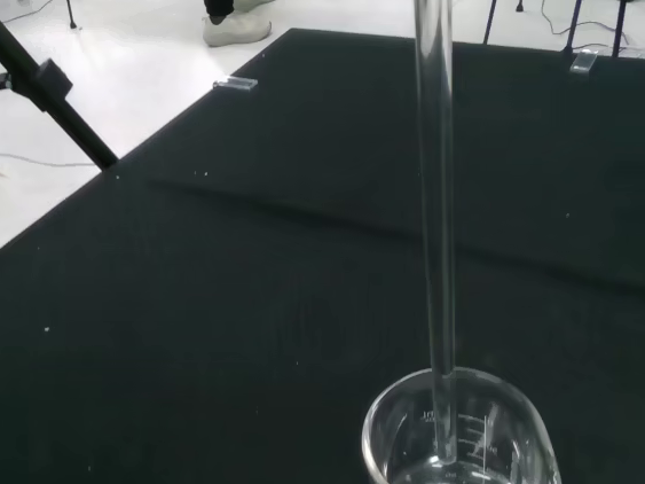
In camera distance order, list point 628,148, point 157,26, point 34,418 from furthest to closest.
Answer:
1. point 157,26
2. point 628,148
3. point 34,418

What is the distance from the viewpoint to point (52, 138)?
2.291 meters

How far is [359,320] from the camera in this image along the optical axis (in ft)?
1.469

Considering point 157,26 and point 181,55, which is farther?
point 157,26

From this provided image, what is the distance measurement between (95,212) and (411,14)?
7.897ft

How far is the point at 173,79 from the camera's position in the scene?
2.557 metres

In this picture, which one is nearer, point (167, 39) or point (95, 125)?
point (95, 125)

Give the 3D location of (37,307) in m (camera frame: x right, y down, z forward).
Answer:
(-0.199, 0.046, 0.493)

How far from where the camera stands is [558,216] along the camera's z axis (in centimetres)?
51.0

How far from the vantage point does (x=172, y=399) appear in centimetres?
41.2

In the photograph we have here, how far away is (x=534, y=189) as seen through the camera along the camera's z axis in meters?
0.538

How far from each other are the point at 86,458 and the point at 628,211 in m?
0.394

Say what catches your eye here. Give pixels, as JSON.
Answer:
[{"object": "beaker", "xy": [461, 466]}, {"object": "rod", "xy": [437, 209]}]

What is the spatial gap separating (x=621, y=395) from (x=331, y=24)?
2574 millimetres

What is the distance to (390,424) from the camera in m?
0.278

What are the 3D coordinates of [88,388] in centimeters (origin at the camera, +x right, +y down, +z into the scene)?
(-14.2, 8.9, 42.8)

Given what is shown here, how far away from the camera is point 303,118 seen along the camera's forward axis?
2.201 ft

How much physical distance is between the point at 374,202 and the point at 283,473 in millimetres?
246
